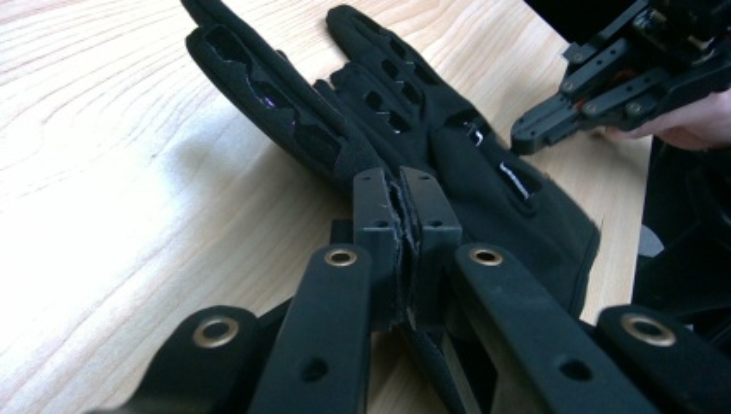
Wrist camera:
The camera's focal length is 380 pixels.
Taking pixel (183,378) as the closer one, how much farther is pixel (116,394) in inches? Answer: 2.5 inches
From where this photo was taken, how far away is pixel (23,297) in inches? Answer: 4.6 inches
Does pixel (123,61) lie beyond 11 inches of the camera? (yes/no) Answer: no
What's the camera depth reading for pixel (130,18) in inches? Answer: 7.0 inches
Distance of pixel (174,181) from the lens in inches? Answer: 6.0 inches
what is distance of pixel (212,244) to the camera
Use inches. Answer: 5.8 inches
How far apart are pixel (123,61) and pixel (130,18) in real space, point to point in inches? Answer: 1.1 inches
